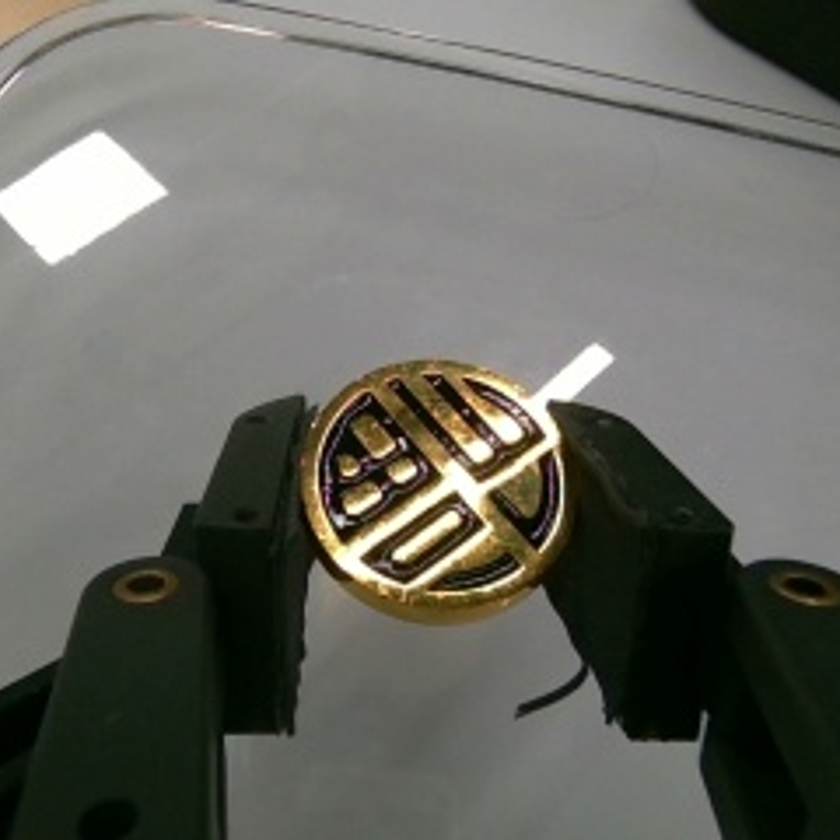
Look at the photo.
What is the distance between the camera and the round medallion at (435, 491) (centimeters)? about 9cm
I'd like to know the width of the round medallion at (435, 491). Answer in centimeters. about 3cm
